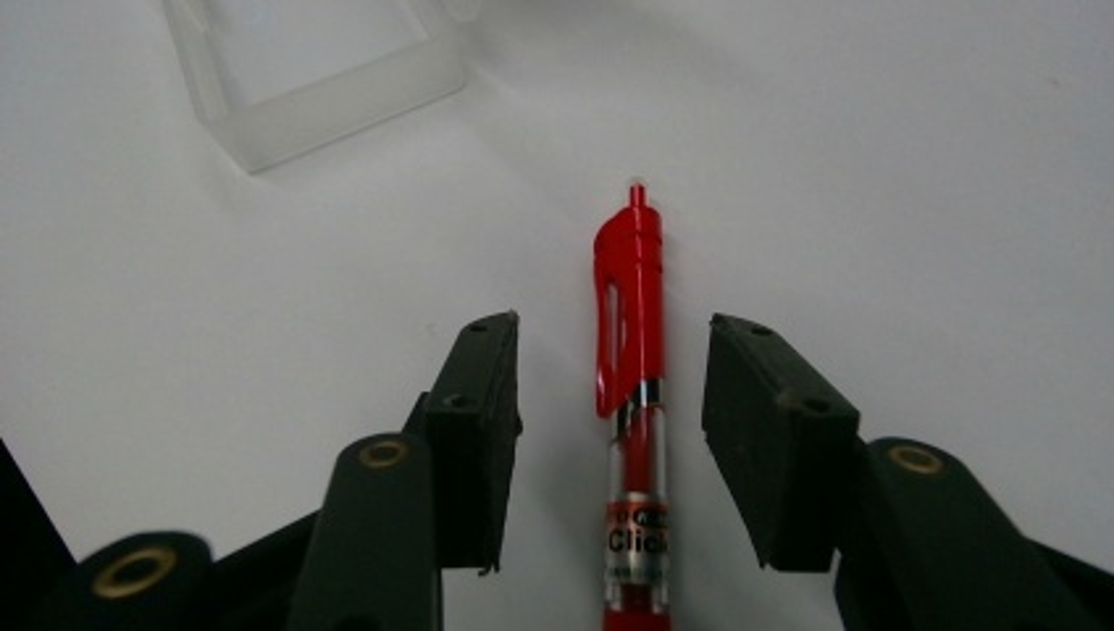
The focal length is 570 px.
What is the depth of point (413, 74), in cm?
16.0
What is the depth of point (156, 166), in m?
0.166
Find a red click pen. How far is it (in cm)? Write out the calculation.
Location: (629, 316)
Edge pixels: (597, 407), (663, 405)
Apparent span = √((663 - 597)² + (407 - 405)²) = 66 px
True span ≈ 1.4 cm
Depth = focal length × true span / apparent span = 570 × 1.4 / 66 = 12.1 cm
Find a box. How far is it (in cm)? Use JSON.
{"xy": [327, 80], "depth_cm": 14.8}
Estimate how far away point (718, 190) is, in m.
0.149
